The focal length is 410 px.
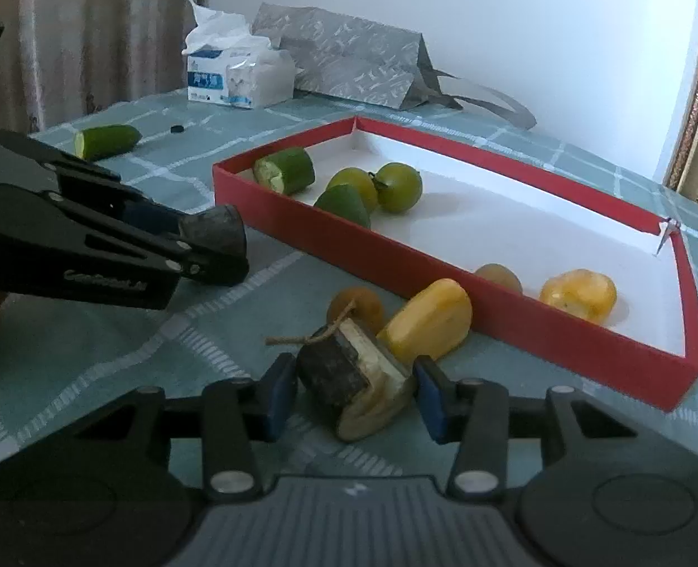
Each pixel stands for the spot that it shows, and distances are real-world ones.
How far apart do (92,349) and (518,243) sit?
0.904 feet

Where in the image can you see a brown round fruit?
(361, 309)

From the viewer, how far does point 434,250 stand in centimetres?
26.6

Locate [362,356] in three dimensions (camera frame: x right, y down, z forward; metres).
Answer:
(0.004, 0.023, 0.131)

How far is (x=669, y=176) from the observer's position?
529 mm

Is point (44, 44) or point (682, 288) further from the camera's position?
point (44, 44)

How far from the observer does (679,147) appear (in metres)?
0.49

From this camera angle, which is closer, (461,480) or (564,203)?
(461,480)

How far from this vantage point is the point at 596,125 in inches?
25.55

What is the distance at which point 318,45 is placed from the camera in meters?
0.55

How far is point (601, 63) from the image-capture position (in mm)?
586

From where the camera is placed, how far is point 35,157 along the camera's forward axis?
15.9cm

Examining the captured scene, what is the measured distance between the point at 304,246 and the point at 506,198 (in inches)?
7.72

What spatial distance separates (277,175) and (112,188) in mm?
125

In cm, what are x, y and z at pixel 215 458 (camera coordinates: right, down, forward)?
(-2.3, 3.0, 6.4)

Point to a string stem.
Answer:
(332, 330)

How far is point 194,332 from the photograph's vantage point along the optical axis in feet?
0.62

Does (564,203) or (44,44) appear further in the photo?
(44,44)

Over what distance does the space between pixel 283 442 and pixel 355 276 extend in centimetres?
11.5
